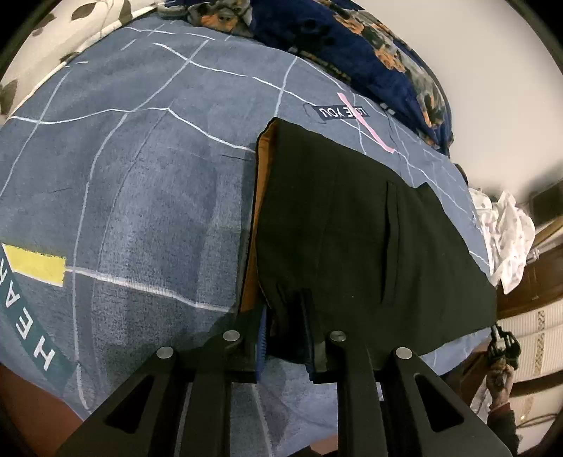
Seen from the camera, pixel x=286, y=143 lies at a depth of 0.137 m.
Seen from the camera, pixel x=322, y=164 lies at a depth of 0.144 m.
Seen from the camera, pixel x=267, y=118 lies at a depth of 0.189 m.
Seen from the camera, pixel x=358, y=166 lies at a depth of 0.160 m.
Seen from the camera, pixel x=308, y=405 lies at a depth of 0.113 m.
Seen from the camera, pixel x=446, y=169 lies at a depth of 0.471 m.
